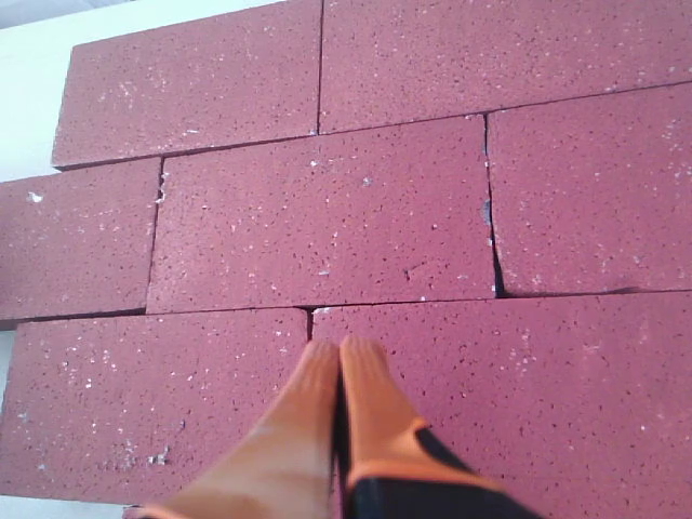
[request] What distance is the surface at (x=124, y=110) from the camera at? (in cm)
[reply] about 43.6 centimeters
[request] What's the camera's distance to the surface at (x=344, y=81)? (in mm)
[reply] about 377 millimeters
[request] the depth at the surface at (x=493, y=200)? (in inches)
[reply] about 12.6 inches
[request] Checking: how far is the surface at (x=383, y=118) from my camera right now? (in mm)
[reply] about 359 millimeters
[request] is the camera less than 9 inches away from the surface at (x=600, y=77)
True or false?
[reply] false
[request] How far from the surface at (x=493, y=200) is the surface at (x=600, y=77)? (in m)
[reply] about 0.097 meters
